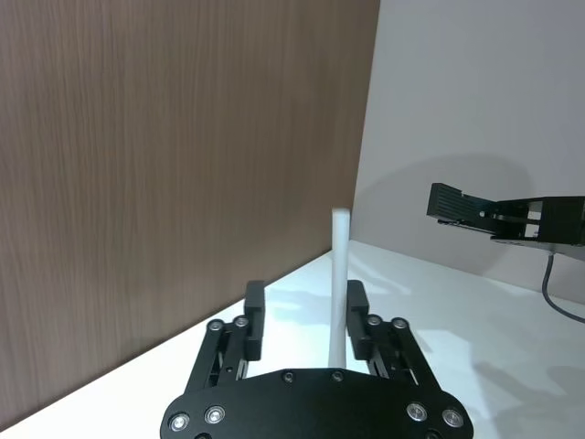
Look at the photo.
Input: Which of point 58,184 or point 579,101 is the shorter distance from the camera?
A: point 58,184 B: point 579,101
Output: A
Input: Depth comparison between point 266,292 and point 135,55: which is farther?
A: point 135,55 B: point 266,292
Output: B
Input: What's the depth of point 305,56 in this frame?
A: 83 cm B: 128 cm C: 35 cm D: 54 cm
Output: D
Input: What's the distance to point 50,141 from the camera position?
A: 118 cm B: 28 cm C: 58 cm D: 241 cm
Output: B
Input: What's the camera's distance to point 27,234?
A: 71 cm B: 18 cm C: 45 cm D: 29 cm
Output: D
